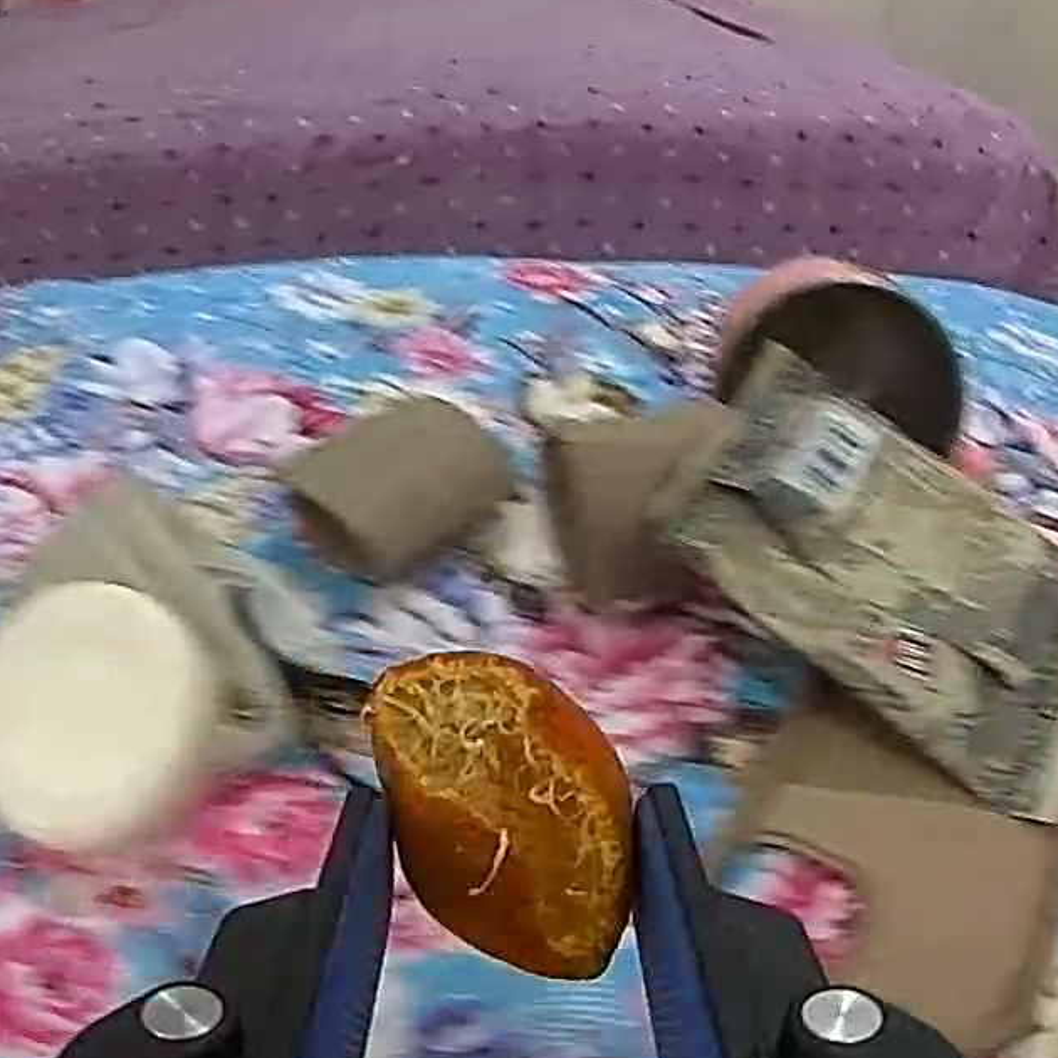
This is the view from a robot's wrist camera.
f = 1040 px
Is the brown paper near x=408, y=479 less than 40 mm wide?
[A] Yes [B] No
-> B
In this wrist-camera shot, is the whitish roll to the right or the left of the brown paper near x=408, y=479?
[A] right [B] left
-> B
In image coordinates, must the whitish roll move up or down to reach the brown paper near x=408, y=479?
[A] up [B] down
-> A
